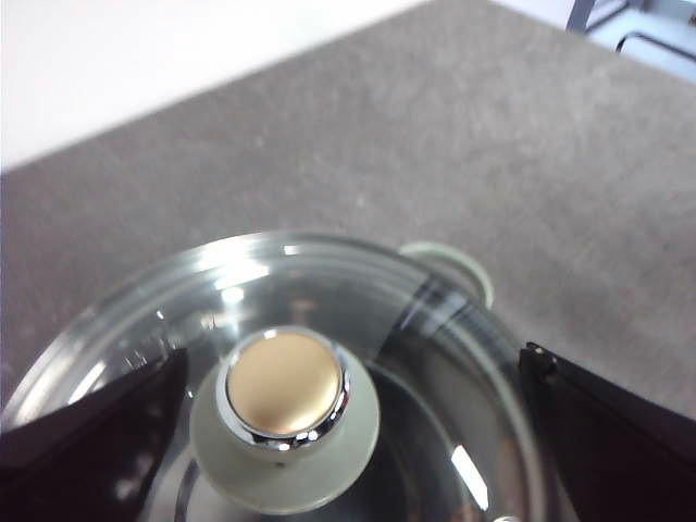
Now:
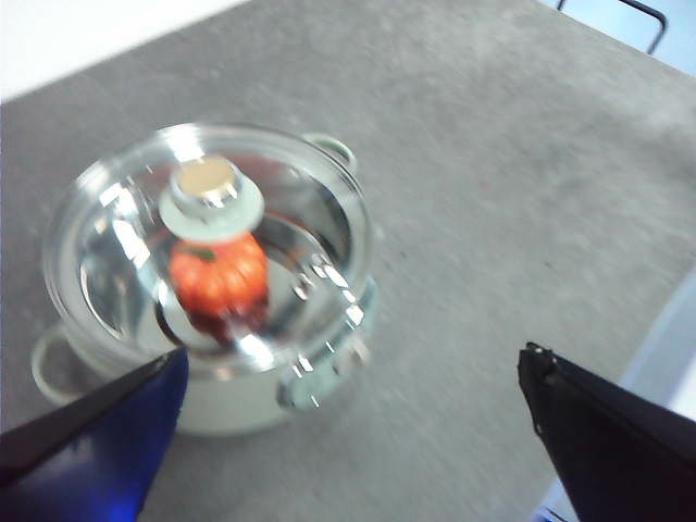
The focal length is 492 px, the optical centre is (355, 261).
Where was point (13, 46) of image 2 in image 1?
[7, 107]
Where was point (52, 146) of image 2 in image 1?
[48, 237]
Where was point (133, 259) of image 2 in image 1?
hidden
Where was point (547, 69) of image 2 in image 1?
[665, 136]
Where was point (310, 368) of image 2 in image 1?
out of view
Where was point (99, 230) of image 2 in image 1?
hidden
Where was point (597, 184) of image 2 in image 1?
out of view
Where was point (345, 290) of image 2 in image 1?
out of view
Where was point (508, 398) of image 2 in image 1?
out of view
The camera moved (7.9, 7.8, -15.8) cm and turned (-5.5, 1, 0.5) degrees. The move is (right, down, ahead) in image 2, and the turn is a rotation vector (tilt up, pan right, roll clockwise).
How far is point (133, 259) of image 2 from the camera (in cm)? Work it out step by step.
Match in image 1: hidden, so can't triangulate
Estimated depth ~ 42.6 cm
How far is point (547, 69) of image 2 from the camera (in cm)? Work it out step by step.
Match in image 1: (665, 136)
Lens distortion: small
Corrected for the turn = (665, 136) rotated by (5.5, -1, -0.5) degrees = (661, 83)
Shift in x = 661 - 547 = 114 px
Pixels from centre = 661 - 355 = 306 px
Depth = (focal length * move right - pixels from centre * move ahead) / shift = (492 * 7.9 - 306 * (-15.8)) / 114 = (3886.8 - (-4834.8)) / 114 = 8721.6 / 114 = 76.5 cm
